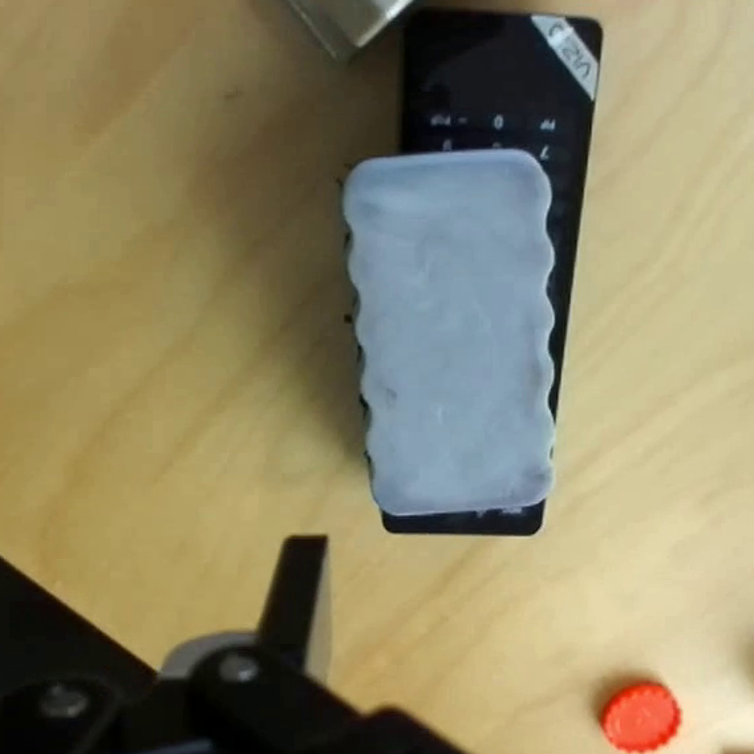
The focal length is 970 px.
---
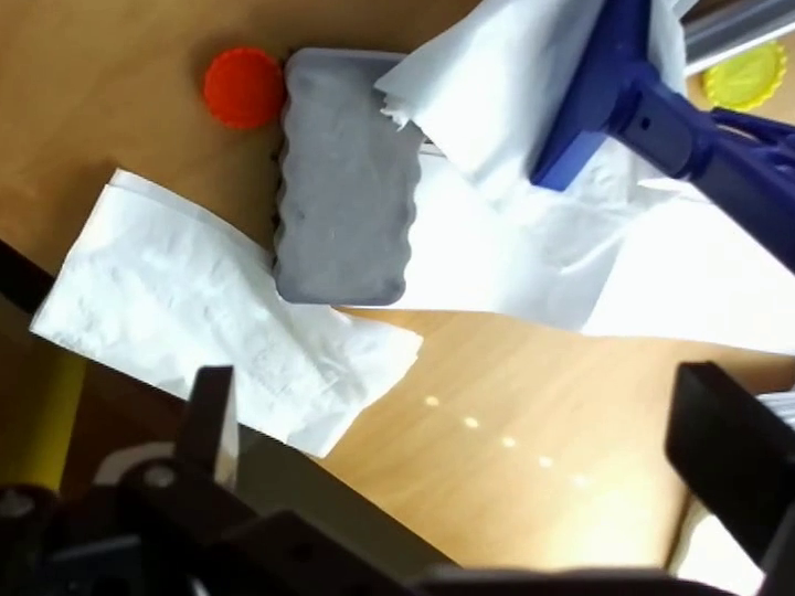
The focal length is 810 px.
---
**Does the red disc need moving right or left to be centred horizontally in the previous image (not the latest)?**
left

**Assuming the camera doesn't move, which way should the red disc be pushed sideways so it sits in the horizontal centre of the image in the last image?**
right

